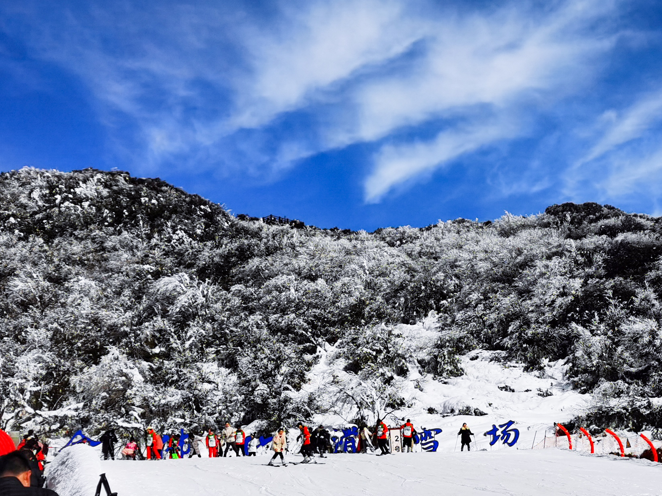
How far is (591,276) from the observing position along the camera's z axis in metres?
49.4

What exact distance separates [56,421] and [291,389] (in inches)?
486

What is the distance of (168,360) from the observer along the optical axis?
45.3 m

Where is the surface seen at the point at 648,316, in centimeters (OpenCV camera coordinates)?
(2103, 450, 4209)

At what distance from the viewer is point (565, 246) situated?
54562mm

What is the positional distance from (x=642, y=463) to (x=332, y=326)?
29231 mm

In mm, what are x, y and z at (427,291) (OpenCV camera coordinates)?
(7750, 3544, 53641)

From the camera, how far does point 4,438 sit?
17.3 m

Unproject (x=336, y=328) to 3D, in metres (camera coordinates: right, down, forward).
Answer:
(0.56, 5.63, 47.21)

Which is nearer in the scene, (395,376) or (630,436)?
(630,436)

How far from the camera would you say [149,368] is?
44062mm

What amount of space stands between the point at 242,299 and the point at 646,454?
1341 inches

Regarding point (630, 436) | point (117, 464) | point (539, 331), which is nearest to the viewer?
point (117, 464)

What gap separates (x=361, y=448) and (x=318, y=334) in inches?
691

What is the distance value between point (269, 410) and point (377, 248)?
79.3 feet

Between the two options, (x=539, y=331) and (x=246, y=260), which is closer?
(x=539, y=331)

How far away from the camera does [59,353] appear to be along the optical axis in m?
45.7

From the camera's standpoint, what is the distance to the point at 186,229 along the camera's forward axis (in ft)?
215

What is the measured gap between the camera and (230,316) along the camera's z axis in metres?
48.9

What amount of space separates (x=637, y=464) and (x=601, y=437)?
10.6m

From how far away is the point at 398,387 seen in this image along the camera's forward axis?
4022 cm

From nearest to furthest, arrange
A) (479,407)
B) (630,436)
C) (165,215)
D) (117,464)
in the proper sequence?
1. (117,464)
2. (630,436)
3. (479,407)
4. (165,215)

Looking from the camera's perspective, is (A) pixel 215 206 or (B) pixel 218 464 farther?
(A) pixel 215 206
